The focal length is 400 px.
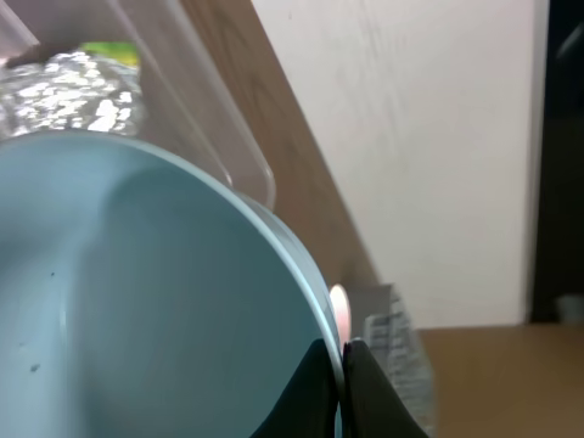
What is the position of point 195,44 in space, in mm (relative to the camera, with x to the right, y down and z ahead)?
(-57, -105, 244)

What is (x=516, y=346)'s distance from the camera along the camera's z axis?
106.7 cm

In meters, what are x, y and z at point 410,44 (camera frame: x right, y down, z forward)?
(0.165, -0.243, 0.533)

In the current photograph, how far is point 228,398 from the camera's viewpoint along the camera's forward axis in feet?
0.44

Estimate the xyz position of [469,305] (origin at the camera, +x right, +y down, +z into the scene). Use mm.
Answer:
(497, 244, 1060)

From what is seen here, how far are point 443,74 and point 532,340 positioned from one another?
880 millimetres

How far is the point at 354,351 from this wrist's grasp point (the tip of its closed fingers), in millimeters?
14

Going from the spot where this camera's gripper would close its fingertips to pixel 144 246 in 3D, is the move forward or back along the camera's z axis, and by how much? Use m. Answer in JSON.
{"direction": "forward", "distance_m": 0.039}

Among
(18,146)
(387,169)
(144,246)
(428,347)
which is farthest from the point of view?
(428,347)

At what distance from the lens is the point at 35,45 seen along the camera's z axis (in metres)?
0.26

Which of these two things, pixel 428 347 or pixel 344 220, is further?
pixel 428 347

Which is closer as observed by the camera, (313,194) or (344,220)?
(313,194)

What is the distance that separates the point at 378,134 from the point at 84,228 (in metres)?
0.59

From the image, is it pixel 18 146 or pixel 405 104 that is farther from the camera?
pixel 405 104

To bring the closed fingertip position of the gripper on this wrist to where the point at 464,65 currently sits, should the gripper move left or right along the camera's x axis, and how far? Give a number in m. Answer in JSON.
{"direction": "right", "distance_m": 0.236}

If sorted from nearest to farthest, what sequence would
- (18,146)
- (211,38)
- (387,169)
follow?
(18,146)
(211,38)
(387,169)

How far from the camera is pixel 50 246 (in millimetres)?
132

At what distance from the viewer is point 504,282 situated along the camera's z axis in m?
0.95

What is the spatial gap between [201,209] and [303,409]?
0.08m

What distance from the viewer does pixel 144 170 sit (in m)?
0.12

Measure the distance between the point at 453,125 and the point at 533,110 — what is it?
0.12m

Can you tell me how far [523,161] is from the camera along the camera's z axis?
2.122 feet

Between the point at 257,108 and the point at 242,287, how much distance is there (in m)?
0.42

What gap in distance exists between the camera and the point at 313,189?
0.67 meters

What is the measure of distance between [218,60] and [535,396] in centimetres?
110.8

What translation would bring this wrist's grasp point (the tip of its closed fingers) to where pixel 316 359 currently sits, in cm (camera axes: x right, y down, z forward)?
(-0.4, -0.6, -1.5)

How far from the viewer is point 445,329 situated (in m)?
1.19
